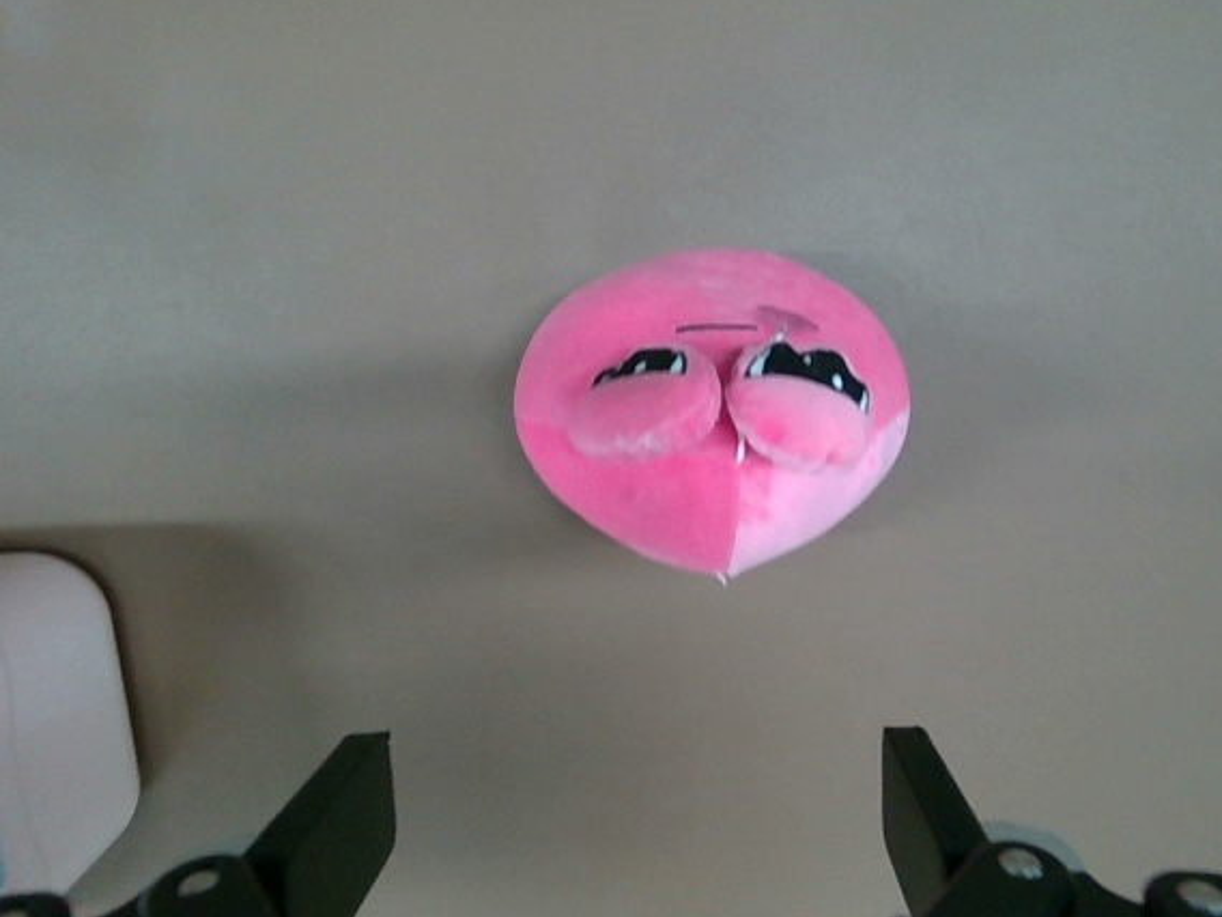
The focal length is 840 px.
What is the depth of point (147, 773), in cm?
53.5
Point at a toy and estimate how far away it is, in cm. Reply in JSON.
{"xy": [715, 407], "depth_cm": 30.0}
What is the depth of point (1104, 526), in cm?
48.5
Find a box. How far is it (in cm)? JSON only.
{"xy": [54, 713], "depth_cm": 44.3}
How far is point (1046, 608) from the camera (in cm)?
49.5
